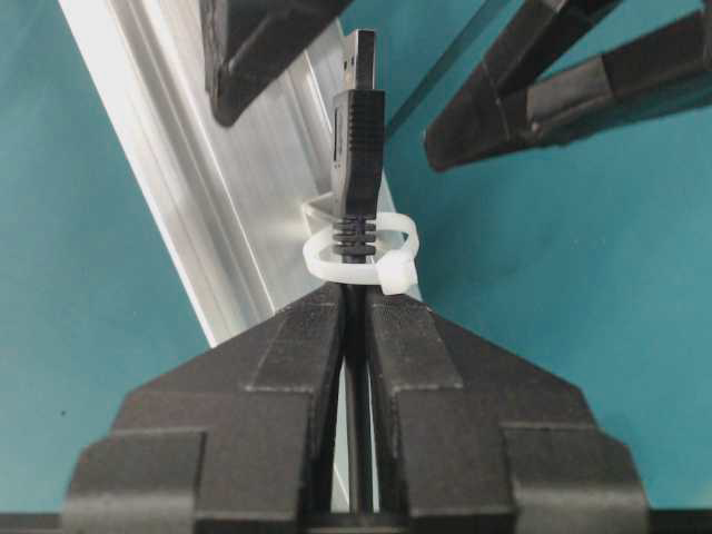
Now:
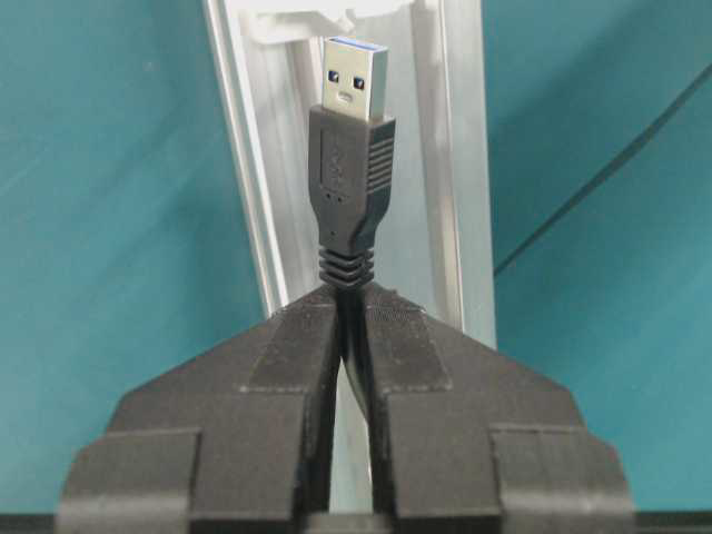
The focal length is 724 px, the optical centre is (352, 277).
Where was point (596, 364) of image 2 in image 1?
[541, 220]
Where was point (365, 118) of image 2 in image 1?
moved
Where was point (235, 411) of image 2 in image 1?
on the gripper
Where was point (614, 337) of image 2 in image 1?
[555, 187]
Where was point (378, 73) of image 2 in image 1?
moved
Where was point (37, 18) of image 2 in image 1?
out of view
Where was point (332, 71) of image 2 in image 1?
moved
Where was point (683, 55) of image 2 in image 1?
out of view
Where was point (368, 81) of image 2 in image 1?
moved
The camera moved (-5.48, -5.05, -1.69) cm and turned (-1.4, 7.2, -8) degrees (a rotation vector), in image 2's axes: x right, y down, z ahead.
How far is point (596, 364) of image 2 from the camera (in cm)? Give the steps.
Same point in image 1: (541, 220)
Lens distortion: small
Corrected for the turn = (541, 220) rotated by (1.4, -7.2, 8) degrees = (454, 224)
Parallax in x = 454 - 596 = -142 px
Pixels from centre = 454 - 352 = 102 px
Depth = (focal length × move right - pixels from centre × move ahead) / parallax = (724 × (-5.48) - 102 × (-1.69)) / (-142) = (-3967.52 - (-172.38)) / (-142) = -3795.14 / (-142) = 26.7 cm
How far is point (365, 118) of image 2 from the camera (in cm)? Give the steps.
Same point in image 1: it moved, so can't triangulate
Depth by eye ≈ 13.3 cm
